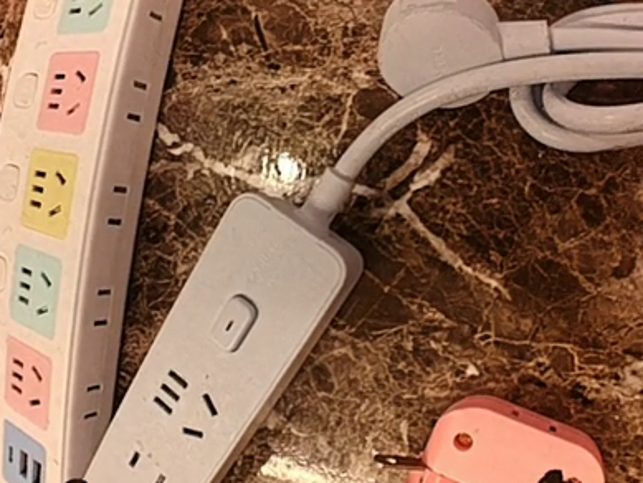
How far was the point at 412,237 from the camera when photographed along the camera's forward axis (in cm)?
18.2

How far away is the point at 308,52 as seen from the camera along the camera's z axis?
198 millimetres

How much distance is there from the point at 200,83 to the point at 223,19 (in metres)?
0.028

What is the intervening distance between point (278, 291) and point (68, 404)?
0.111 m

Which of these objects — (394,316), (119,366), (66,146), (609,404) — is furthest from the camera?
(119,366)

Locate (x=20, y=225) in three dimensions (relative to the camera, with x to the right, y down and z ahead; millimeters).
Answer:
(-129, -6, 220)

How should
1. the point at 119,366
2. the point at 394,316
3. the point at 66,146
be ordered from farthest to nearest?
the point at 119,366 → the point at 66,146 → the point at 394,316

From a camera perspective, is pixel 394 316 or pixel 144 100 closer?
pixel 394 316

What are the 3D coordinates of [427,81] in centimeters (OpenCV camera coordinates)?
(3.1, -4.6, 15.8)

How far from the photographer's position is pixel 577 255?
16.0 centimetres

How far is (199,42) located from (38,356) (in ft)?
0.484

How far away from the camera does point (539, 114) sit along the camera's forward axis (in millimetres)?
151

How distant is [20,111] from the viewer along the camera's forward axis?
0.731ft

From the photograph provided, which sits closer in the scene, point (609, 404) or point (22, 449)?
point (609, 404)

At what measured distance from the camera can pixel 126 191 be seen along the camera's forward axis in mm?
216

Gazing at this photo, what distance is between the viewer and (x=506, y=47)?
14.4cm

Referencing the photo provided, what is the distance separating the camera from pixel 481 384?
6.74 inches

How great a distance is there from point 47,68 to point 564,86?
0.662 ft

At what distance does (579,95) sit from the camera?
15.8cm

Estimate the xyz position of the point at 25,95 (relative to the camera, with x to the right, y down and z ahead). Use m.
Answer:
(-0.131, -0.064, 0.222)

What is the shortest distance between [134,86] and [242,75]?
43 mm

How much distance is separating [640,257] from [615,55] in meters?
0.060

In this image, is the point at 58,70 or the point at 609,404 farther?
the point at 58,70
